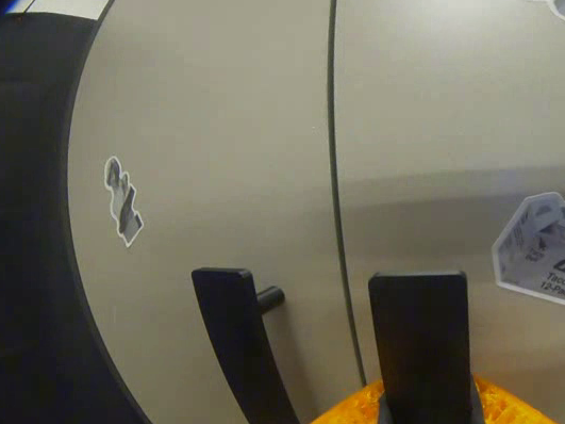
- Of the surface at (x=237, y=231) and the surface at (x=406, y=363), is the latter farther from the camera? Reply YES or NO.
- NO.
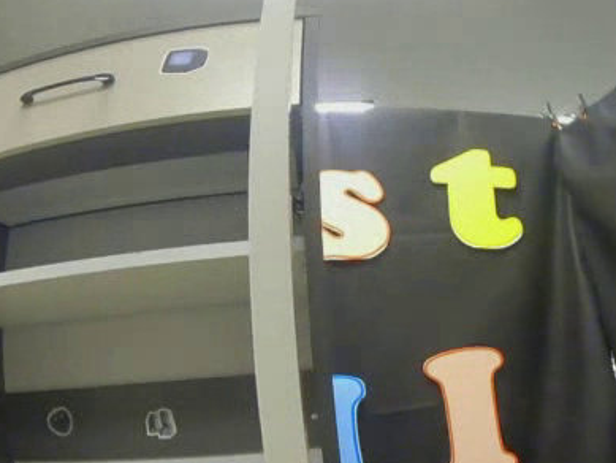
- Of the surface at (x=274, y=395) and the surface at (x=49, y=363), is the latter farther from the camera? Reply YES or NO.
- YES.
